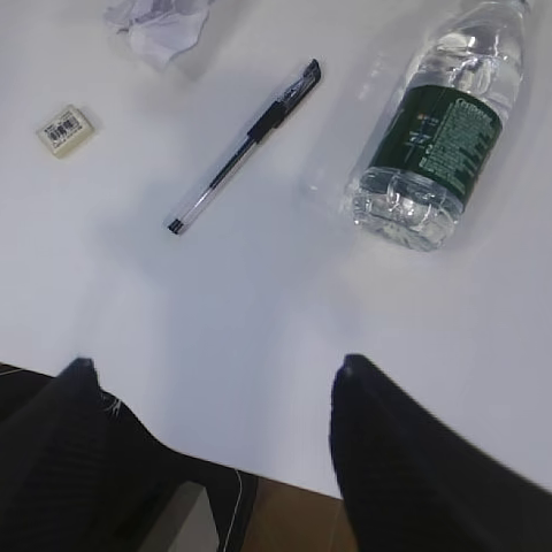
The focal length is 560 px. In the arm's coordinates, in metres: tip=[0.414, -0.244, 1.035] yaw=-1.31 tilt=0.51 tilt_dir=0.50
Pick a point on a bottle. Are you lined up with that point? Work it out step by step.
Bottle: pixel (435, 131)
Where the gripper would land: (255, 316)
Error right in the picture ≈ 0.101 m
Error up in the picture ≈ 0.104 m
Picture right, in the arm's axes = (cos(yaw), sin(yaw)) = (cos(-1.31), sin(-1.31)) = (0.258, -0.966)
Picture up, in the arm's axes = (-sin(yaw), cos(yaw)) = (0.966, 0.258)
Move = error right × picture right + error up × picture up = 0.101 × (0.258, -0.966) + 0.104 × (0.966, 0.258) = (0.127, -0.071) m
New position = tip + move = (0.414, -0.244) + (0.127, -0.071) = (0.541, -0.315) m
Distance to move = √(0.127² + (-0.071)²) = 0.145 m
Lined up (within 0.02 m)? 0.145 ≥ 0.02, so no
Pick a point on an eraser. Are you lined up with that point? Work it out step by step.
Eraser: pixel (64, 129)
Where the gripper would land: (255, 316)
Error right in the picture ≈ -0.129 m
Error up in the picture ≈ 0.128 m
Picture right, in the arm's axes = (cos(yaw), sin(yaw)) = (cos(-1.31), sin(-1.31)) = (0.258, -0.966)
Picture up, in the arm's axes = (-sin(yaw), cos(yaw)) = (0.966, 0.258)
Move = error right × picture right + error up × picture up = -0.129 × (0.258, -0.966) + 0.128 × (0.966, 0.258) = (0.090, 0.158) m
New position = tip + move = (0.414, -0.244) + (0.090, 0.158) = (0.504, -0.086) m
Distance to move = √(0.090² + 0.158²) = 0.182 m
Lined up (within 0.02 m)? 0.182 ≥ 0.02, so no
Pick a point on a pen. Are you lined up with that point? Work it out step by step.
Pen: pixel (245, 151)
Where the gripper would land: (255, 316)
Error right in the picture ≈ -0.006 m
Error up in the picture ≈ 0.111 m
Picture right, in the arm's axes = (cos(yaw), sin(yaw)) = (cos(-1.31), sin(-1.31)) = (0.258, -0.966)
Picture up, in the arm's axes = (-sin(yaw), cos(yaw)) = (0.966, 0.258)
Move = error right × picture right + error up × picture up = -0.006 × (0.258, -0.966) + 0.111 × (0.966, 0.258) = (0.106, 0.034) m
New position = tip + move = (0.414, -0.244) + (0.106, 0.034) = (0.520, -0.210) m
Distance to move = √(0.106² + 0.034²) = 0.111 m
Lined up (within 0.02 m)? 0.111 ≥ 0.02, so no
